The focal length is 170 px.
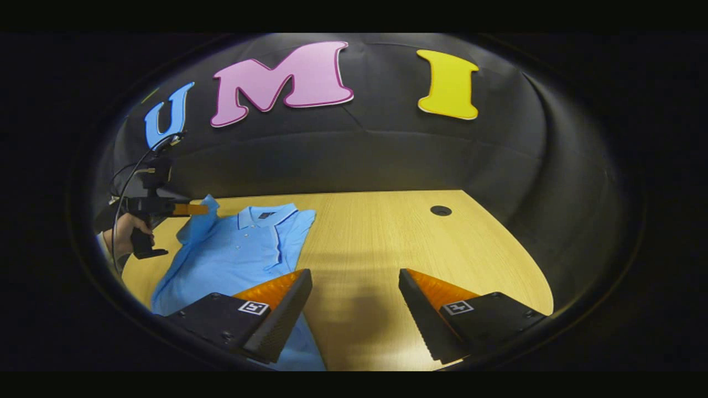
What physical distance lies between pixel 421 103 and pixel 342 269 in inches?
16.77

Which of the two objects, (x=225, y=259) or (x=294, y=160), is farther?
(x=294, y=160)

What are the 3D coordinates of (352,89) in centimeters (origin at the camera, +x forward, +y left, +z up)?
(25.9, 0.4, 30.2)

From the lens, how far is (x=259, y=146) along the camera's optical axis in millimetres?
364

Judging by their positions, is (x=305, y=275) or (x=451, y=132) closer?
(x=305, y=275)

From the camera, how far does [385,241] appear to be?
310mm

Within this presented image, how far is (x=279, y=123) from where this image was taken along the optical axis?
318 mm

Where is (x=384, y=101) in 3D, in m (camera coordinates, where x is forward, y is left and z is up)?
(0.283, -0.066, 0.279)

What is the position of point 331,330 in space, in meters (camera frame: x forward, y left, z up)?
(0.153, 0.029, -0.168)

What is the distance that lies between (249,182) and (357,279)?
0.483 metres

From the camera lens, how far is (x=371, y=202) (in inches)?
17.69

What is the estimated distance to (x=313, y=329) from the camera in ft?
0.503

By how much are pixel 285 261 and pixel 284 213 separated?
0.165m

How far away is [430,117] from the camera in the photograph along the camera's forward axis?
0.303 meters

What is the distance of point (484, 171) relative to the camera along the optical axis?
392 millimetres

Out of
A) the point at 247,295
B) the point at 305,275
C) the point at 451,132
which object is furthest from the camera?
the point at 451,132

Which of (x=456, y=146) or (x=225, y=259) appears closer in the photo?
(x=225, y=259)

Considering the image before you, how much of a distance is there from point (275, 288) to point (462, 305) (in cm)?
12.7

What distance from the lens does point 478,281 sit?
0.191m

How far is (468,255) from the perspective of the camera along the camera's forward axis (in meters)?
0.249

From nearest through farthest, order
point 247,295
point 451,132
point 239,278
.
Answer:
1. point 247,295
2. point 239,278
3. point 451,132

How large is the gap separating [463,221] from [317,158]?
41.5 cm

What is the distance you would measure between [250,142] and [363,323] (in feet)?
1.681
